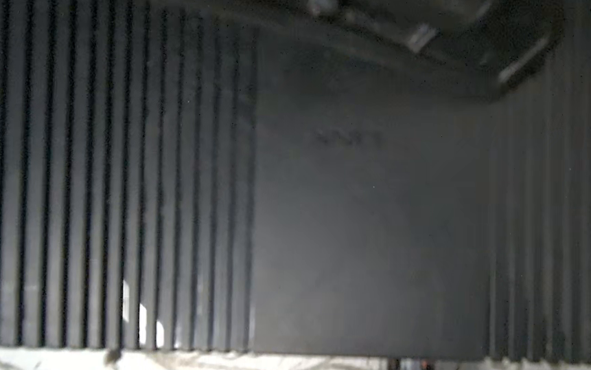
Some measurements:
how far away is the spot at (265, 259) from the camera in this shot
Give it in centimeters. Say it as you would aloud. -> nine centimetres
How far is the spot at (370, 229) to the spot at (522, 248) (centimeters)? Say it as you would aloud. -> three centimetres
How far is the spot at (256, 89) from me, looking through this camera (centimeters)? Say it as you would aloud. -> nine centimetres
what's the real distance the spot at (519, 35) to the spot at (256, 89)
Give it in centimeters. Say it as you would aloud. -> five centimetres
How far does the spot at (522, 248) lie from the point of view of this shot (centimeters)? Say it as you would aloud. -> seven centimetres
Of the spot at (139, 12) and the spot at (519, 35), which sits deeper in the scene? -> the spot at (139, 12)
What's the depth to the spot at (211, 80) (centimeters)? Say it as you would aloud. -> nine centimetres
